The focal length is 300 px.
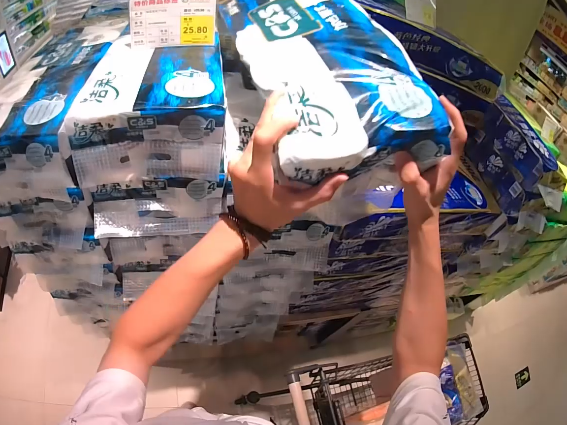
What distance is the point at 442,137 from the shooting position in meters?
0.289

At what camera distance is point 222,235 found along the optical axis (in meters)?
0.361

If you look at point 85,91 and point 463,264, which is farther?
point 463,264

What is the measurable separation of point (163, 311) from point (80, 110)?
276mm

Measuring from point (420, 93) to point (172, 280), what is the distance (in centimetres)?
37.5

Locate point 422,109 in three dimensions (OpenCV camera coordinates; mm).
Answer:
(154, -115, 293)

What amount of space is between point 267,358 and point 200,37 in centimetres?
143.2

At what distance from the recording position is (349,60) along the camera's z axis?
0.328 m

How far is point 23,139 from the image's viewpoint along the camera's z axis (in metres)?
0.266

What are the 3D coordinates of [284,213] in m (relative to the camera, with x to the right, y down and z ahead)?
(0.001, 0.001, 0.336)

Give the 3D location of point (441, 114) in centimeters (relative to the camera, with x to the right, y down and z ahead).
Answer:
(17.8, -11.3, 29.2)

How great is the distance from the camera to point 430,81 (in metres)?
0.635

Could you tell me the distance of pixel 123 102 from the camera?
32.1 centimetres

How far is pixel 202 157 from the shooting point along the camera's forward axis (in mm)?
386

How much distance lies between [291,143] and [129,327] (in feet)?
0.959

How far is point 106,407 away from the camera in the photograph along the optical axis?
22.3 cm

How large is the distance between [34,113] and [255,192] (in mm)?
320

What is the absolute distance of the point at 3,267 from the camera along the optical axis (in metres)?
1.232

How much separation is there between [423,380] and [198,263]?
13.59 inches
